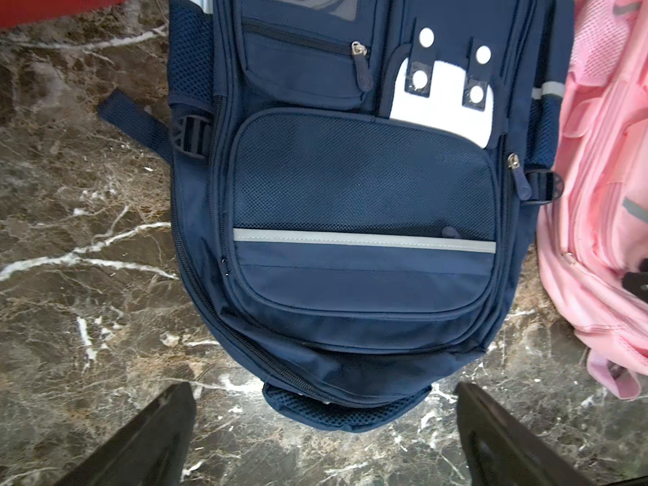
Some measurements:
I'd like the distance from the camera to the spot at pixel <281, 187>. Report lengths in centimeters. Reply in plain English.
Answer:
Somewhere near 23 centimetres.
Tell me the distance from the viewpoint to the spot at pixel <331, 167>. Report lengths in centimeters. Reply in plain English.
Answer:
About 23 centimetres.
the camera and the spot at pixel <529, 257> more than 17 centimetres apart? Answer yes or no.
Answer:
Yes.
In this photo, does the spot at pixel <41, 331> lie less than 51 centimetres from the point the shot was taken from? Answer yes or no.
Answer:
Yes.
Estimate, in the real 3D scene, the distance from the spot at pixel <333, 113> to the spot at pixel <80, 93>. Report lengths in centimeters. Reply in plain English.
Answer:
23 centimetres
So how far away from us is the spot at pixel <218, 47> in this picture in centimeters? Reply in plain English.
Answer:
That's 21 centimetres.
